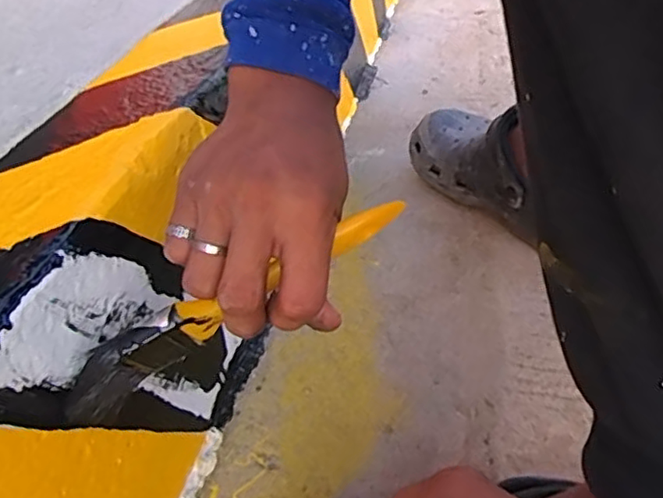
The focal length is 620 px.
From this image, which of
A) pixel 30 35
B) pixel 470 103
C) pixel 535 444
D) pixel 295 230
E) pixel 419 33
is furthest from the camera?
pixel 419 33

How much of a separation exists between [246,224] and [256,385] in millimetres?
252

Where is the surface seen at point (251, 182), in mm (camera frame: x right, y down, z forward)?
(-36, -30, 284)

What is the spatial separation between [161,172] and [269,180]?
136 millimetres

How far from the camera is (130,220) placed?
0.357m

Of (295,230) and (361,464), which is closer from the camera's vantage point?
(295,230)

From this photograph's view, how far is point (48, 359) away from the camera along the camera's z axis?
291 mm

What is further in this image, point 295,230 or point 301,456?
point 301,456

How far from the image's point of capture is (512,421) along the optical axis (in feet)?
1.406

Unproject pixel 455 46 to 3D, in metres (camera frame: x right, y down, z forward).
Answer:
(0.202, -0.331, 1.021)

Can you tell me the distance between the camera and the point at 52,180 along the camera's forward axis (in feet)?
1.147

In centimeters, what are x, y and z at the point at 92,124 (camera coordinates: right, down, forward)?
(-15.7, -8.2, 41.1)

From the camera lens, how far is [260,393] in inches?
19.40

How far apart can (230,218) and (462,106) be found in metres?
0.636

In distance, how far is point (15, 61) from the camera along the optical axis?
0.516 metres

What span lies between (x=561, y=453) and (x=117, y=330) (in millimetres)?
288

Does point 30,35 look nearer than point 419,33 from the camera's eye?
Yes

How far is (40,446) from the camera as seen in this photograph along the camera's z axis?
0.935ft

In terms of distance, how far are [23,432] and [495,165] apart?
44.3 cm

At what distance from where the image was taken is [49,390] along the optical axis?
0.291 m

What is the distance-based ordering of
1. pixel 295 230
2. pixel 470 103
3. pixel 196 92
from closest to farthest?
pixel 295 230 → pixel 196 92 → pixel 470 103

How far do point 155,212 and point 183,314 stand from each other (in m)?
0.107

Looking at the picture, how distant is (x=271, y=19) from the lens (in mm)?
322
